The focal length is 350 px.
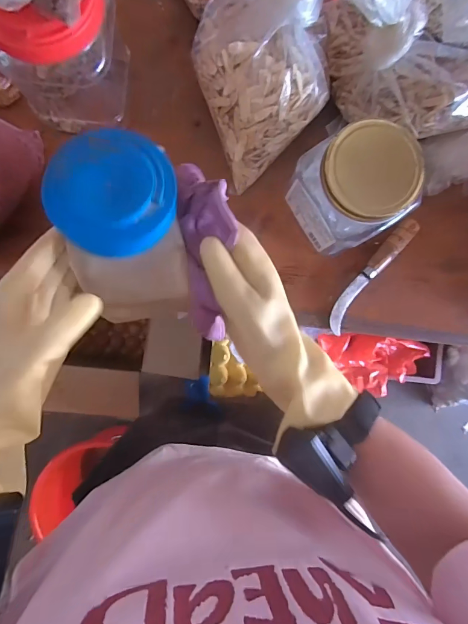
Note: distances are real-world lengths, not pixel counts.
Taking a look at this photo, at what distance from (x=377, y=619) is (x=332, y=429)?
0.395ft

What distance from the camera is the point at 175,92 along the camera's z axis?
0.474m

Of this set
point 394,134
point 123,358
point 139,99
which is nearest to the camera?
point 394,134

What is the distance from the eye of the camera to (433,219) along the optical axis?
512mm

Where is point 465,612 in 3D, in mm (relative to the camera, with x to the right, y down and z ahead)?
(137, 177, 208)

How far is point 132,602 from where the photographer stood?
0.199m

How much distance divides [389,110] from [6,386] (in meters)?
0.490

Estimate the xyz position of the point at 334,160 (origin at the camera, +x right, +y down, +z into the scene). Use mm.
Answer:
(104, -157, 363)

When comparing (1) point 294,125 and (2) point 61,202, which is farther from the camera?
(1) point 294,125

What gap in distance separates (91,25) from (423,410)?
1.403 meters

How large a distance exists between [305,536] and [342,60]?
0.521 m

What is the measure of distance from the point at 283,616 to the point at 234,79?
478 millimetres

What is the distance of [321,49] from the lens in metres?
0.422

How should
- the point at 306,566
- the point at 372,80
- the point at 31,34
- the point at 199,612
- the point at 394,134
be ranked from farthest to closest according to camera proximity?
the point at 372,80 > the point at 394,134 > the point at 31,34 > the point at 306,566 > the point at 199,612

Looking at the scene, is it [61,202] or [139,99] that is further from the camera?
[139,99]

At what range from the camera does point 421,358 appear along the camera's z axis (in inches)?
40.44

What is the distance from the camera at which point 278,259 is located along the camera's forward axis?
0.472 m

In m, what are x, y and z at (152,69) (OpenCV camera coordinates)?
(-0.109, -0.324, 0.469)

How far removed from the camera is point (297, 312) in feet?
1.560

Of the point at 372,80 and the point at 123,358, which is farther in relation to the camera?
the point at 123,358

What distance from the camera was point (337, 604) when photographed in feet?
0.616

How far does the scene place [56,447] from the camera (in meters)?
1.012
